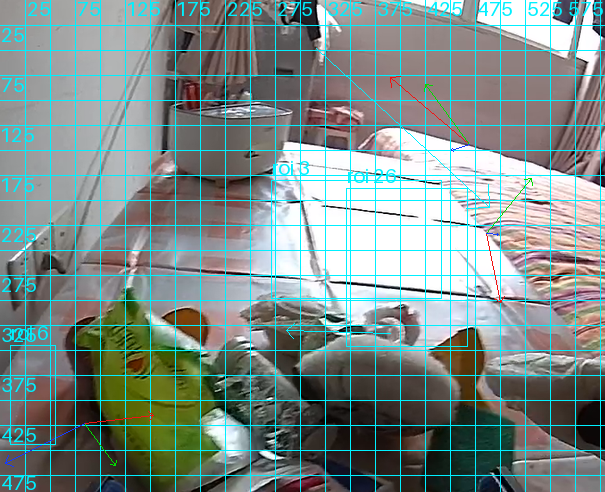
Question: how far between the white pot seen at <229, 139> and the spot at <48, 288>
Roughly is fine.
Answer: Roughly 46 cm

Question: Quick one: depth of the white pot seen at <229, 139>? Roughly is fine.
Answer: Roughly 74 cm

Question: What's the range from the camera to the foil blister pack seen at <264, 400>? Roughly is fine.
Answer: Roughly 28 cm

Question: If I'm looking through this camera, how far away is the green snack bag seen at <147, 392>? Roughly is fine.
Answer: Roughly 22 cm

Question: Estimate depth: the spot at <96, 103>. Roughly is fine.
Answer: Roughly 101 cm

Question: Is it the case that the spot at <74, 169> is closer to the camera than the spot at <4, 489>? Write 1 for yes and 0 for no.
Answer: 0

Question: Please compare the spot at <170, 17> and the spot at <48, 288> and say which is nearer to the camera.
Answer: The spot at <48, 288>

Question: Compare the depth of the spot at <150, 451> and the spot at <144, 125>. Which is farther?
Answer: The spot at <144, 125>

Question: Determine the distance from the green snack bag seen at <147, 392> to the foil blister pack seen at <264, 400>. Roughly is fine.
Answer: Roughly 8 cm

